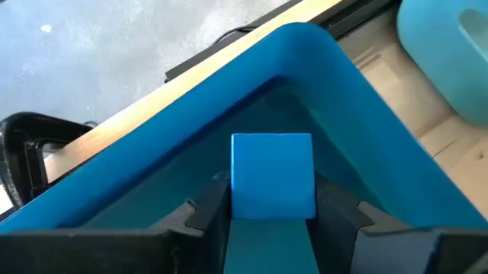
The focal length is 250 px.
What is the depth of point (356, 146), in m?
0.163
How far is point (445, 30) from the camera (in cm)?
14.5
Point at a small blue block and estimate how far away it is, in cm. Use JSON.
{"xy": [271, 164], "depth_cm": 8.6}
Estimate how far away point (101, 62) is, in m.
1.081
